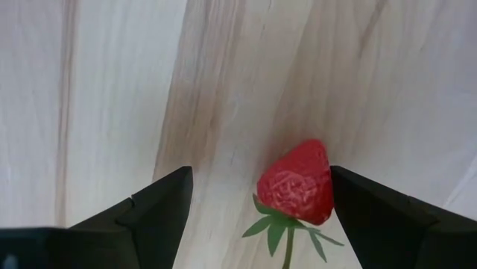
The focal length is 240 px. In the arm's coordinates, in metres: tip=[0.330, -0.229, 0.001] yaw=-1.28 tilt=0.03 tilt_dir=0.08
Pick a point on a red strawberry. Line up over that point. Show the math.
Red strawberry: at (297, 184)
Where the gripper would land: (262, 179)
Offset right in the image ≈ 0.011 m
Offset up in the image ≈ 0.007 m (measured parallel to the ground, though from here the point appears below the landing spot)
Image right, in the arm's axes = (cos(yaw), sin(yaw)) = (cos(-1.28), sin(-1.28)) = (0.287, -0.958)
Image up, in the arm's axes = (-sin(yaw), cos(yaw)) = (0.958, 0.287)
Move = offset right × image right + offset up × image up = 0.011 × (0.287, -0.958) + 0.007 × (0.958, 0.287) = (0.010, -0.009) m
Target = tip + move = (0.330, -0.229) + (0.010, -0.009) = (0.340, -0.238) m
Distance to move = √(0.010² + (-0.009)²) = 0.013 m
Lined up already (within 0.02 m)? 0.013 < 0.02, so yes
